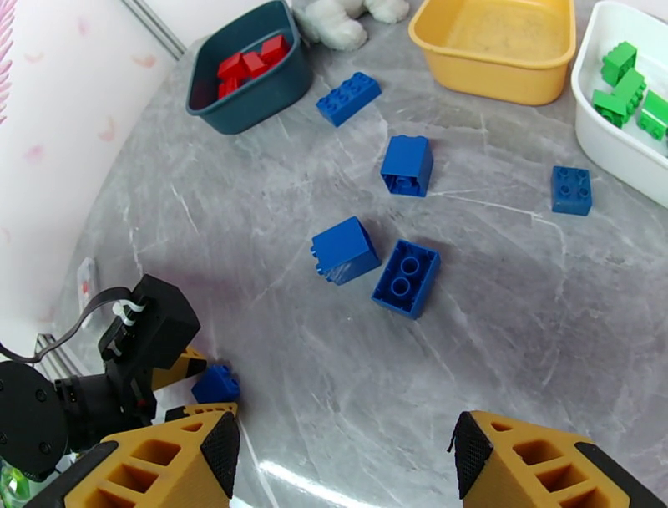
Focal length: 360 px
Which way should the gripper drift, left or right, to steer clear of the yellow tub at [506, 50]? left
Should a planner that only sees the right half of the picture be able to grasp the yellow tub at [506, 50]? yes
